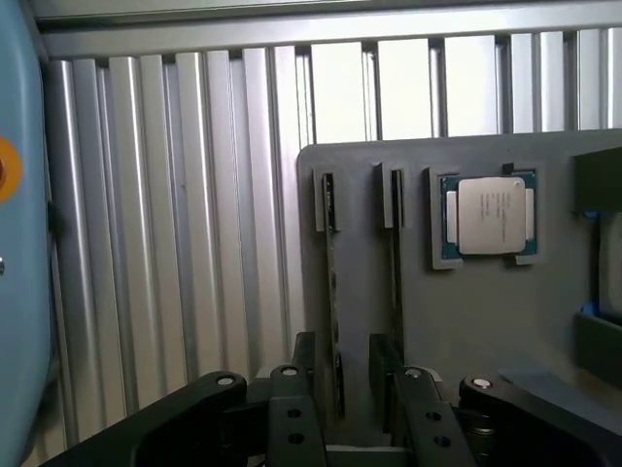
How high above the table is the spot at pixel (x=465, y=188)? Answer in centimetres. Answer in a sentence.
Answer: Its height is 2.3 cm.
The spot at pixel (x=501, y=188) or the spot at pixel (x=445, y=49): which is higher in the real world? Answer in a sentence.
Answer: The spot at pixel (x=501, y=188) is higher.
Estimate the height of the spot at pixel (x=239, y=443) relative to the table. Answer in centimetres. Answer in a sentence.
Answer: It's 13.8 cm up.
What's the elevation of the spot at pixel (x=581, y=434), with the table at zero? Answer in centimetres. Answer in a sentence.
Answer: It's 15.9 cm up.
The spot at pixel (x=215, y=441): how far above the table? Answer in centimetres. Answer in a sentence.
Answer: It's 14.3 cm up.
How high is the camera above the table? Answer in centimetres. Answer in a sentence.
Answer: It's 23.5 cm up.
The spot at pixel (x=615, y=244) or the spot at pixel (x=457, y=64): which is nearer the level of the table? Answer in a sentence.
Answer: It's the spot at pixel (x=457, y=64).
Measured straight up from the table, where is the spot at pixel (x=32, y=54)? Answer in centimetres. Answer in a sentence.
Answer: It's 3.7 cm up.
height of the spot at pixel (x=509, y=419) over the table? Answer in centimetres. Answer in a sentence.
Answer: It's 14.6 cm up.
